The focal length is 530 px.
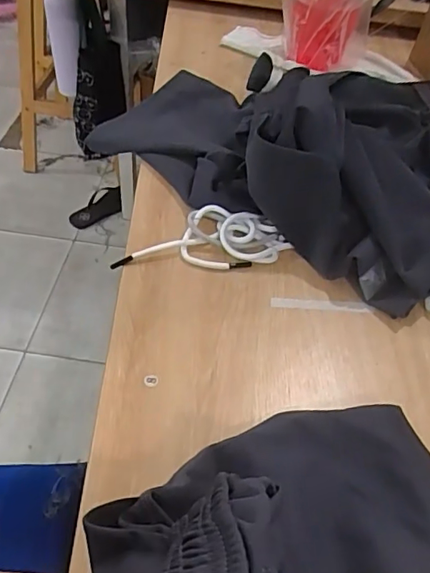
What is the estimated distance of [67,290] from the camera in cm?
146.8

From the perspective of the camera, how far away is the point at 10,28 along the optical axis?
8.247ft

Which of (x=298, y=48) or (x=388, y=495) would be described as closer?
(x=388, y=495)

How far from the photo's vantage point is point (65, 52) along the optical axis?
4.171 ft

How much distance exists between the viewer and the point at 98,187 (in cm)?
175.8

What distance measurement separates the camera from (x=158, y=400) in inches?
16.74

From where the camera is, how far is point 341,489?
36.8 centimetres

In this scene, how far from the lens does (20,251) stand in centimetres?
154.5

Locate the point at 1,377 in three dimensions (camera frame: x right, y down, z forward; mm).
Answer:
(-520, 221, 1287)

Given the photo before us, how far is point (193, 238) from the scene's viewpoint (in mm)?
536

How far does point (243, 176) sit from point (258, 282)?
0.14m

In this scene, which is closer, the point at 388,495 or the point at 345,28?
the point at 388,495

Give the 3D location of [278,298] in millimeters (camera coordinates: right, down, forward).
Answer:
(61, 11, 503)

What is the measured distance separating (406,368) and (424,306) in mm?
72

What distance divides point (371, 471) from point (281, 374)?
10.9 cm

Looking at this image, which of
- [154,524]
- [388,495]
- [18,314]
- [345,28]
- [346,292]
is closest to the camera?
[154,524]

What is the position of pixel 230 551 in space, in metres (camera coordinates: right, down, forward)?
(0.007, 0.113, 0.227)

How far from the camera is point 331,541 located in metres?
0.35

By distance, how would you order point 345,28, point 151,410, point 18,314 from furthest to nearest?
1. point 18,314
2. point 345,28
3. point 151,410

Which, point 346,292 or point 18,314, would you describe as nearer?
point 346,292

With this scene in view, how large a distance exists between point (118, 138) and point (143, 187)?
0.10m

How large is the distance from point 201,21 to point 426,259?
26.60 inches

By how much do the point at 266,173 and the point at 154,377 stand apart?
0.720 ft
